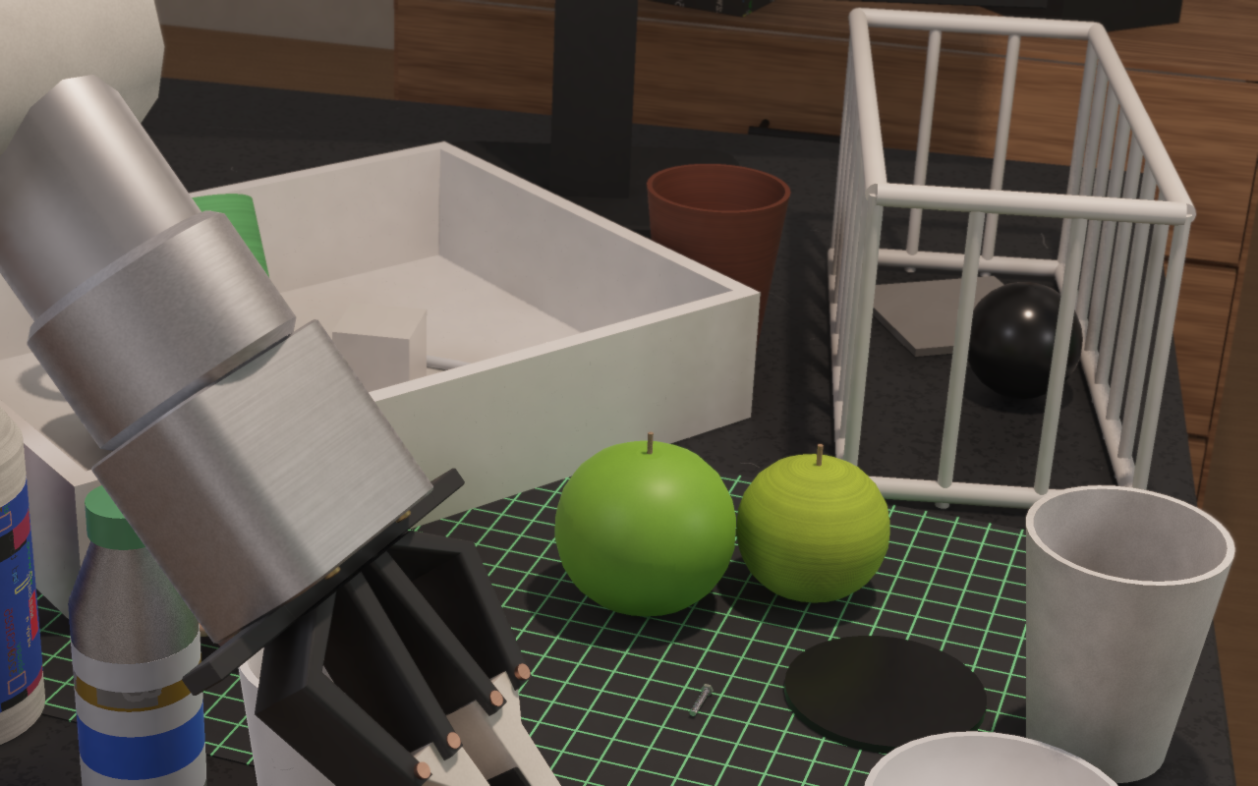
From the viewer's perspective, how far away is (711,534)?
95.0 centimetres

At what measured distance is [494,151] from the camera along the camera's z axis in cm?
154.6

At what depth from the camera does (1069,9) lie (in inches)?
74.54

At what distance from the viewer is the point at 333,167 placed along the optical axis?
4.272 ft

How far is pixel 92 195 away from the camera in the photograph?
553 mm

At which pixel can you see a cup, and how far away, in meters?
(1114, 628), 0.837 meters

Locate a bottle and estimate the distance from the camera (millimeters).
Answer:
(133, 662), 778 millimeters

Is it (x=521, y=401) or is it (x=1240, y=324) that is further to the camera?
(x=1240, y=324)

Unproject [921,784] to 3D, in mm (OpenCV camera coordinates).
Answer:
(117, 156, 848)

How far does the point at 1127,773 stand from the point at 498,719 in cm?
37.7

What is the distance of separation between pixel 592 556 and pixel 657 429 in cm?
19.9

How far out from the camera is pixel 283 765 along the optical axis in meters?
0.723

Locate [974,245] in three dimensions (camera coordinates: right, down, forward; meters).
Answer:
(0.168, -0.072, 1.031)

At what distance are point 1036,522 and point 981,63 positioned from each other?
1048 millimetres

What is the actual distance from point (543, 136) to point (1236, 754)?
1.243 metres

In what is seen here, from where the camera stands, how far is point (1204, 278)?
189.2 centimetres

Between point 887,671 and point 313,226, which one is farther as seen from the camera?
point 313,226

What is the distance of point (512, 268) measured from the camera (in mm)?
1312

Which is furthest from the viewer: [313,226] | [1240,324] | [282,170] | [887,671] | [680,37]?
[1240,324]
